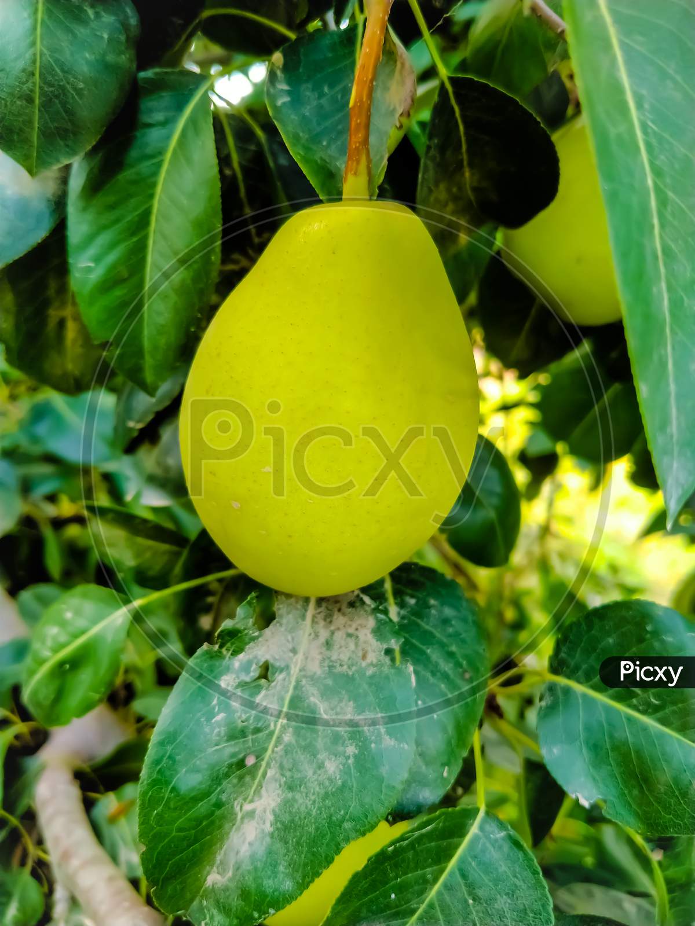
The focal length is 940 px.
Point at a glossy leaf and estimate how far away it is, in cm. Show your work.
Location: (148, 226)
Endpoints: (134, 382), (165, 70)
Size in pixels = √((165 - 134)² + (382 - 70)²) = 314 px
True size ≈ 8.1 cm
Distance = focal length · true size / size in pixels = 940 · 8.1 / 314 = 24.2 cm
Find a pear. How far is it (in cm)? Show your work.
Location: (333, 401)
Endpoints: (291, 592), (375, 204)
Size in pixels = √((375 - 291)² + (592 - 204)²) = 397 px
True size ≈ 8.8 cm
Distance = focal length · true size / size in pixels = 940 · 8.8 / 397 = 20.8 cm
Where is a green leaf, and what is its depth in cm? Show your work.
Location: (275, 759)
Endpoints: (172, 910), (378, 609)
Size in pixels = √((378 - 172)² + (910 - 609)²) = 365 px
True size ≈ 9.2 cm
Distance = focal length · true size / size in pixels = 940 · 9.2 / 365 = 23.7 cm
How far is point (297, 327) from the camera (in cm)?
20.3
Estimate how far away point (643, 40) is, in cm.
17.1
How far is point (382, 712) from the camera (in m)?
0.244
